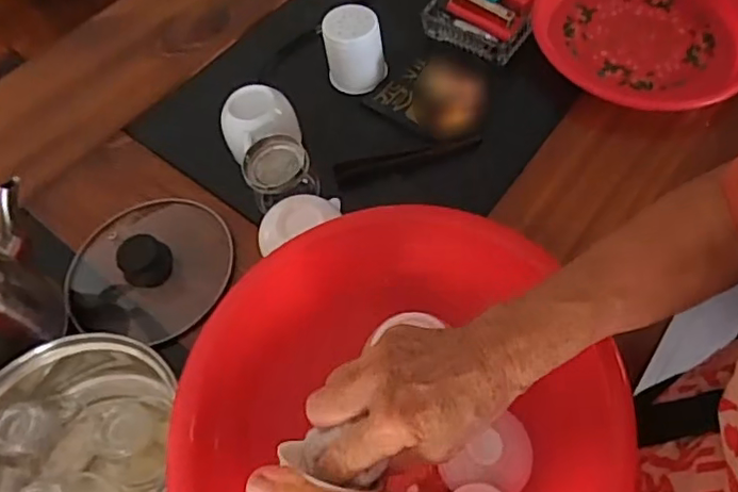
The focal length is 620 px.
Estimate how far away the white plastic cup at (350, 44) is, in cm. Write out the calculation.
Endpoints: (345, 4), (361, 95)
Real size ≈ 10.7 cm
Size in the image = √((361 − 345)² + (95 − 4)²) = 92 px
Depth = focal length × real size ÷ size in the image = 620 × 10.7 ÷ 92 = 72.1 cm
